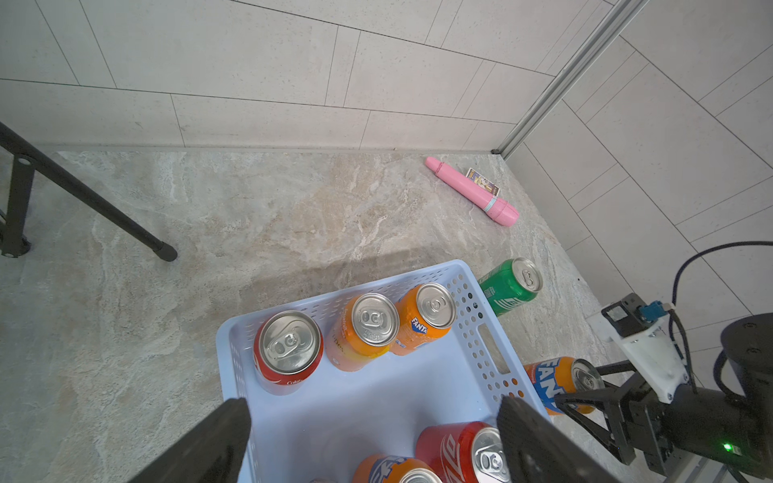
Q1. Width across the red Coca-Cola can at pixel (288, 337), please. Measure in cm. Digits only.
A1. 5.8

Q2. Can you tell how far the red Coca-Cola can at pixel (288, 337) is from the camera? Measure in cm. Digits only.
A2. 24.2

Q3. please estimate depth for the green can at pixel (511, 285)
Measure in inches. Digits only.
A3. 15.0

